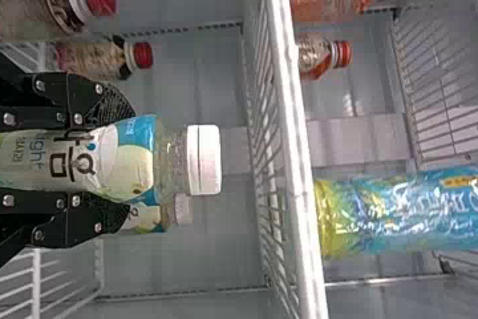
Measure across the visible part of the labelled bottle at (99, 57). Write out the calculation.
Actual size ~ 12.7 cm
Edge pixels: (56, 57), (152, 57)
Size in the image = 152 - 56 = 96 px
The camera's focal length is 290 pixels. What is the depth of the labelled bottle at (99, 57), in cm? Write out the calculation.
Distance = focal length * actual size / size in the image = 290 * 12.7 / 96 = 38.4 cm
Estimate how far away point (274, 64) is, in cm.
18.8
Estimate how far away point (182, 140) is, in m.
0.16
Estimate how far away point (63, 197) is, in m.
0.13
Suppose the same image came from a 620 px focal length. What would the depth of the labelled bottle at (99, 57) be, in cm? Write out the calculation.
Distance = focal length * actual size / size in the image = 620 * 12.7 / 96 = 82.0 cm
